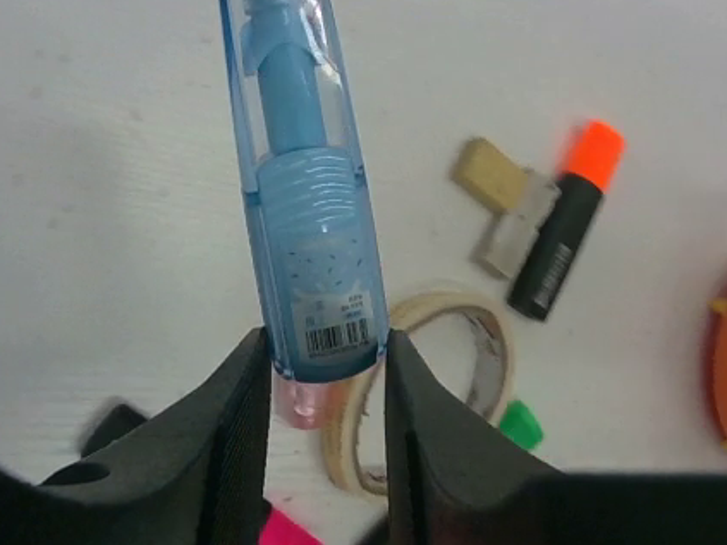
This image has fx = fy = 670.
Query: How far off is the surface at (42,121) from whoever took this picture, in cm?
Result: ~23.0cm
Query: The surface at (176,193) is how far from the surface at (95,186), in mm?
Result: ~29mm
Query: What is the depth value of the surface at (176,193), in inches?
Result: ~10.0in
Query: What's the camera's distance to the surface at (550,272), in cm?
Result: ~32.7cm
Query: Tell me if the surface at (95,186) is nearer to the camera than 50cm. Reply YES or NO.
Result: YES
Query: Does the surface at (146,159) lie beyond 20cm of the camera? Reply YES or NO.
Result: YES
